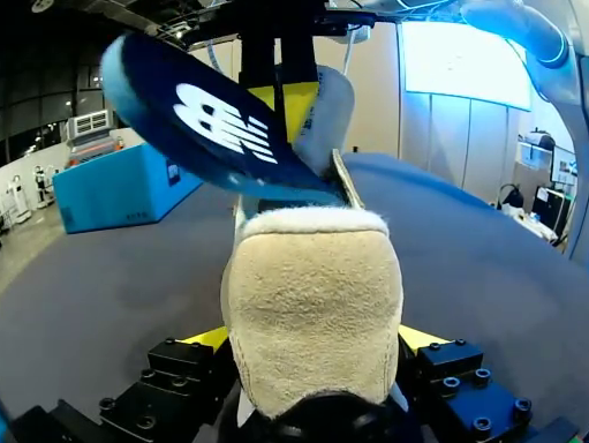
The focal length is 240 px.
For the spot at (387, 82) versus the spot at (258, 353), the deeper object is the spot at (387, 82).
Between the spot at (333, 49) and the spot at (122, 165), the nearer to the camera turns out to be the spot at (122, 165).
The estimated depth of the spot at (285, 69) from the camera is 12.3 cm.
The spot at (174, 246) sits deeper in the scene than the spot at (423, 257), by 6.3 cm.
